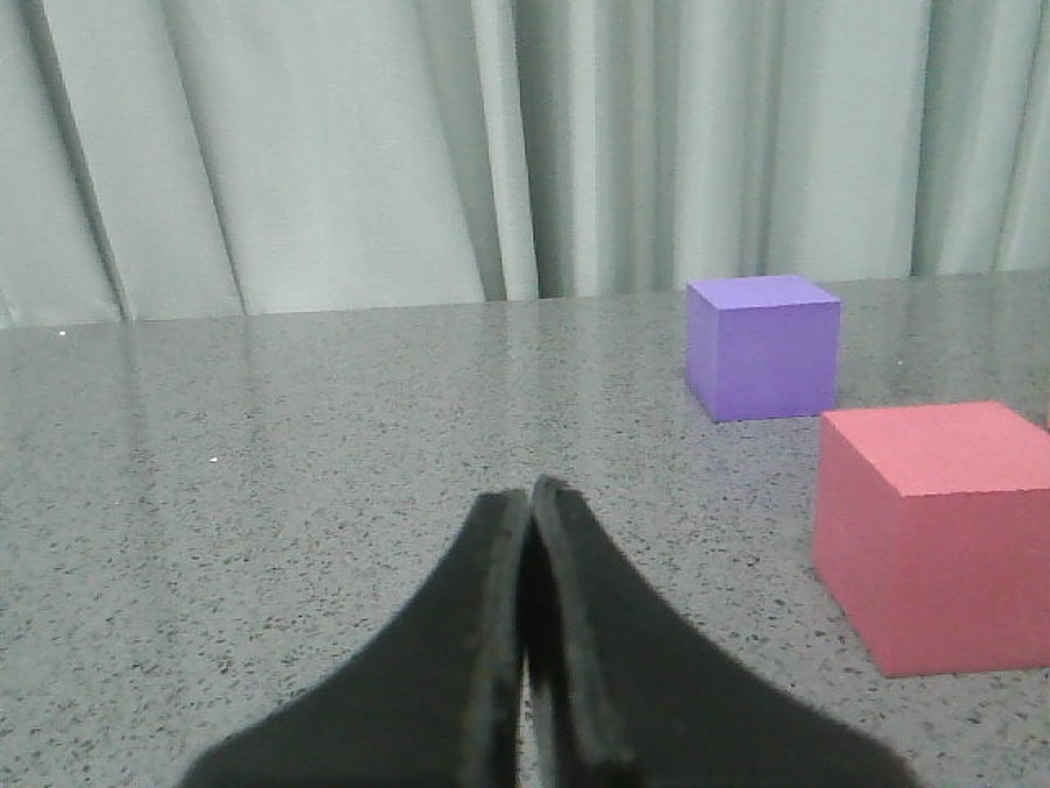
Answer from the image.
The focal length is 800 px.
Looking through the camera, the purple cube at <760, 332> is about 39.3 centimeters away.
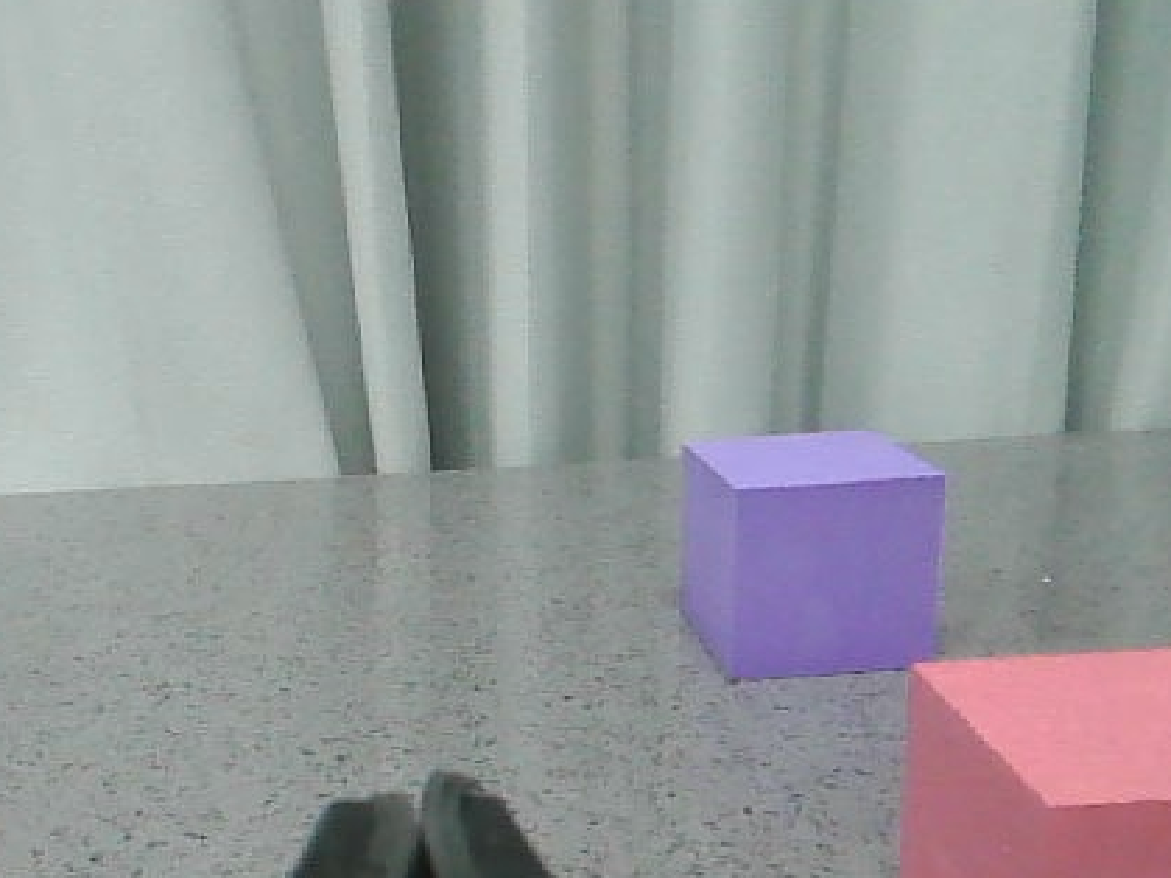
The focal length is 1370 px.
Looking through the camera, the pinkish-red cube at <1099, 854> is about 21.7 centimeters away.
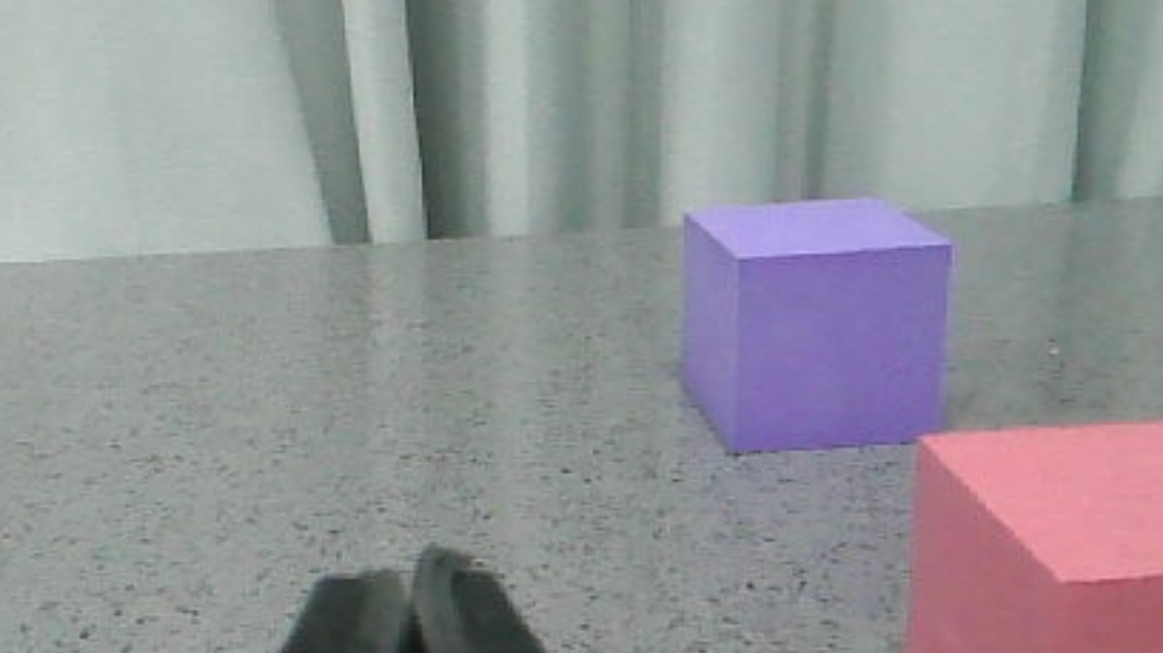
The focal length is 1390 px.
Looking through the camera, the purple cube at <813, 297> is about 39.3 centimeters away.
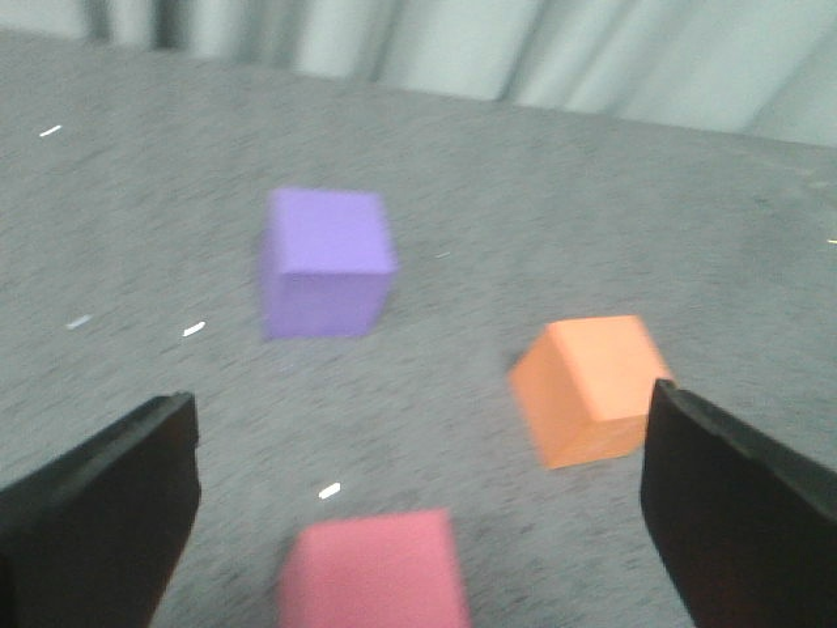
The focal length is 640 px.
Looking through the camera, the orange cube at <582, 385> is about 33.4 centimeters away.
